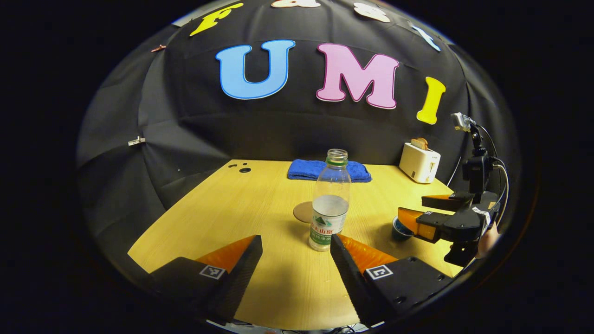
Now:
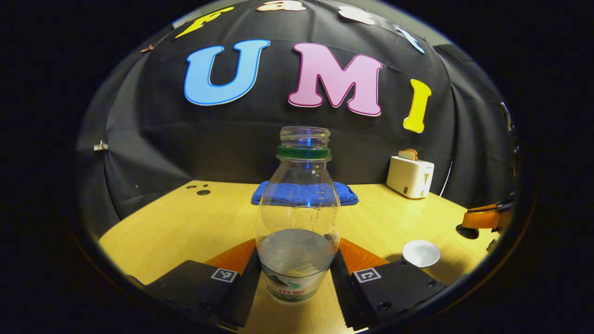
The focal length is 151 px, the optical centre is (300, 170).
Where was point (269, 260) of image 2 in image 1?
[314, 207]
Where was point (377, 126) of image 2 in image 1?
[393, 116]
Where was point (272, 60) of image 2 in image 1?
[298, 59]
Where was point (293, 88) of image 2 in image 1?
[320, 85]
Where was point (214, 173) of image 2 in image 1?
[251, 152]
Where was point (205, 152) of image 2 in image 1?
[245, 137]
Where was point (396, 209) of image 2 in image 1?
[403, 191]
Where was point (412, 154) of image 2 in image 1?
[422, 143]
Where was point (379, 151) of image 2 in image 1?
[393, 138]
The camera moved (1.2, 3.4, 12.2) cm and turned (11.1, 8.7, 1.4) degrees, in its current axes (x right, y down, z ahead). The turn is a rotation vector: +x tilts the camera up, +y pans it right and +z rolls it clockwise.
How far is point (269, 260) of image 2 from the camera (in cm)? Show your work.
Match in image 1: (314, 207)
Lens distortion: too large to triangulate
Depth ≈ 8.8 cm
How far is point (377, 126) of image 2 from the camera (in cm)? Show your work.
Match in image 1: (393, 116)
Lens distortion: too large to triangulate
Depth ≈ 51.7 cm
